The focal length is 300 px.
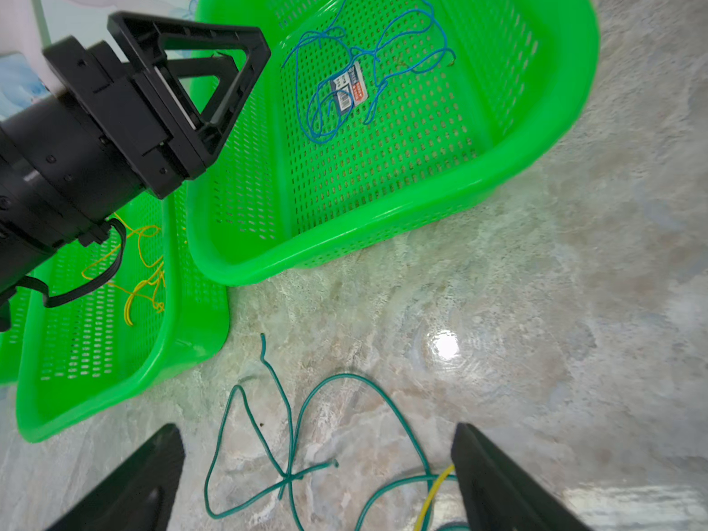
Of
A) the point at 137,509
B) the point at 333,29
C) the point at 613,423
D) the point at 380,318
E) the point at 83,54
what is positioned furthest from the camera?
the point at 333,29

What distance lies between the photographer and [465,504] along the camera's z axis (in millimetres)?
91

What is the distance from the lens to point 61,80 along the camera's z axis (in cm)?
11.2

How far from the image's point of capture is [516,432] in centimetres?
20.0

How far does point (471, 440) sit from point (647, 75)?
0.265 m

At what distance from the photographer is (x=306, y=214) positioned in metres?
0.310

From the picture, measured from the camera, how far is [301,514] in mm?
237

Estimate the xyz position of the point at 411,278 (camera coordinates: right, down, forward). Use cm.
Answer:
(4.4, 1.0, 25.2)

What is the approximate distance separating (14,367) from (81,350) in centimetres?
13.8

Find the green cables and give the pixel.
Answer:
(288, 475)

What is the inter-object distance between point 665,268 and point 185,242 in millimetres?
340

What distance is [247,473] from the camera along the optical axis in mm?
265

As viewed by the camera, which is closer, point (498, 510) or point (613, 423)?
point (498, 510)

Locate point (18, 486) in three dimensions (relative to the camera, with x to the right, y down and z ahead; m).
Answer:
(-0.531, 0.327, 0.422)

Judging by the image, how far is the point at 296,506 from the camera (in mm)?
240

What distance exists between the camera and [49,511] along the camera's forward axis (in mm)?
372

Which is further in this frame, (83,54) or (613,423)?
(613,423)

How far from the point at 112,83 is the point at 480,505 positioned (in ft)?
0.641
